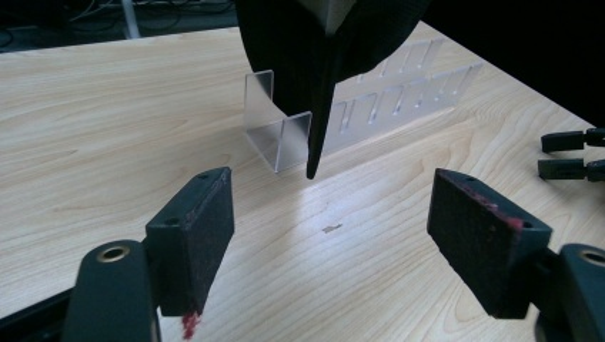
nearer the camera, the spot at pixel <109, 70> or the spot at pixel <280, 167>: spot at pixel <280, 167>
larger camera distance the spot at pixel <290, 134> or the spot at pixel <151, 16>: spot at pixel <151, 16>
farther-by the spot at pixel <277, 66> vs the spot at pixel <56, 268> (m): 0.068
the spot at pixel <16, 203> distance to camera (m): 0.229
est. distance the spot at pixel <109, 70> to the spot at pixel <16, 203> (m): 0.182
